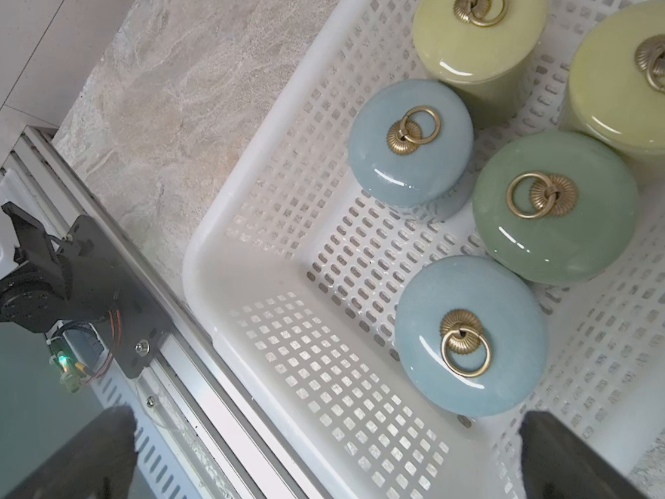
Q1. Is the gripper's left side, from the camera's view, the side facing the green jar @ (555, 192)? Return JSON.
A1. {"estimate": "no"}

Q2. To drag the green jar toward the centre of the photo, which way should it be pulled, left or right? Return JSON.
A2. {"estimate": "left"}

